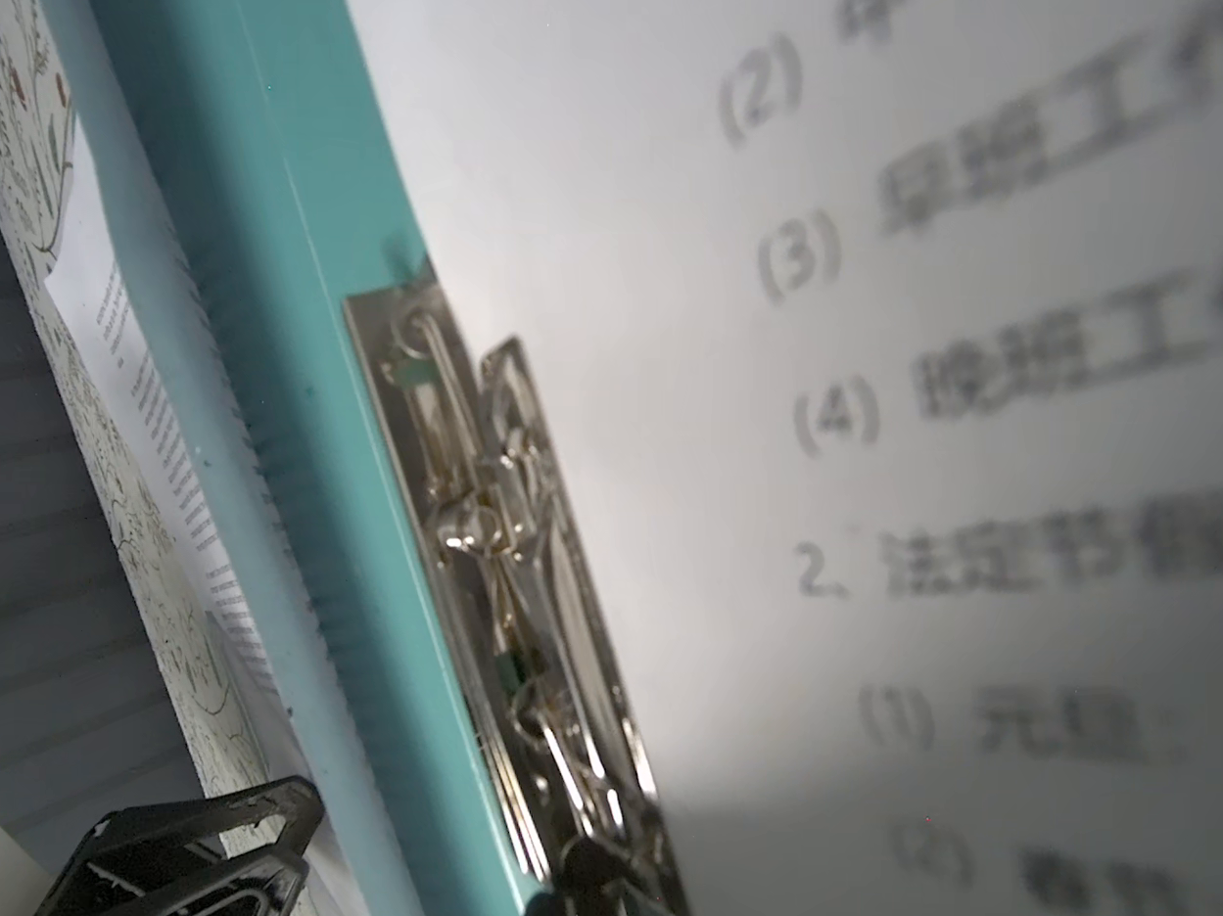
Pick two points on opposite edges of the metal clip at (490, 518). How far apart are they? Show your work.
Real span ≈ 6.9 cm
Opposite edges: (417, 279), (589, 837)
Apparent span = √((589 − 417)² + (837 − 279)²) = 584 px
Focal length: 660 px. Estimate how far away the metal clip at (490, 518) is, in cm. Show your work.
Depth = focal length × real span / apparent span = 660 × 6.9 / 584 = 7.8 cm
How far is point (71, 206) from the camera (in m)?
0.25
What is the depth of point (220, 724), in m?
0.38
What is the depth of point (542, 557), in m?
0.08
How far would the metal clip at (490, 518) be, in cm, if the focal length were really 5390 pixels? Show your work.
Depth = focal length × real span / apparent span = 5390 × 6.9 / 584 = 63.7 cm
